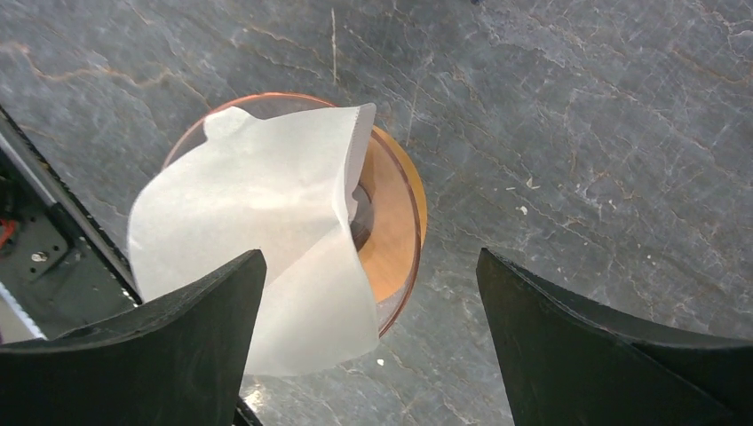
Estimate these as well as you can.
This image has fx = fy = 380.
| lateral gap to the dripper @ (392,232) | 1.3 cm to the right |
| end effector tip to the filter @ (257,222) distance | 4.4 cm |
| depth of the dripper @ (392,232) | 21.9 cm |
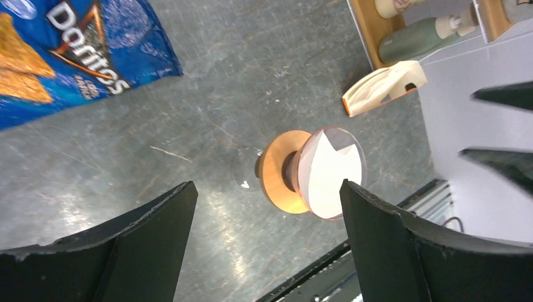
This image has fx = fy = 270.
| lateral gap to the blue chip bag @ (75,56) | 26.0 cm to the left |
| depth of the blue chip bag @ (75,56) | 36.0 cm |
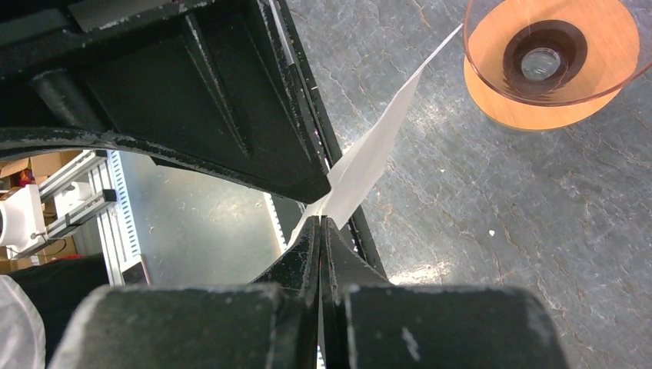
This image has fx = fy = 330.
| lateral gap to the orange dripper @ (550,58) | 20.1 cm to the right |
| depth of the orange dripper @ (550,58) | 28.7 cm |
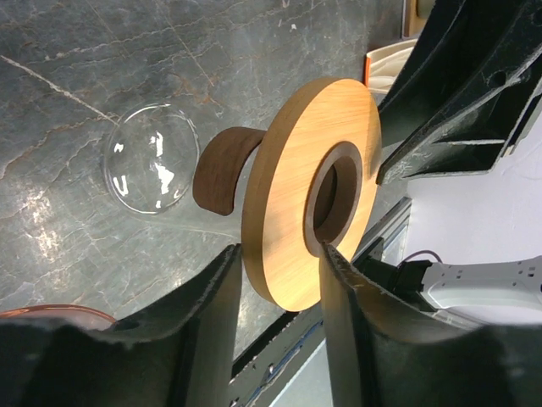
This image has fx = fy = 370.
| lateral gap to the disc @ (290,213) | 0.5 cm to the right |
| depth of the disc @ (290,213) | 15.6 cm |
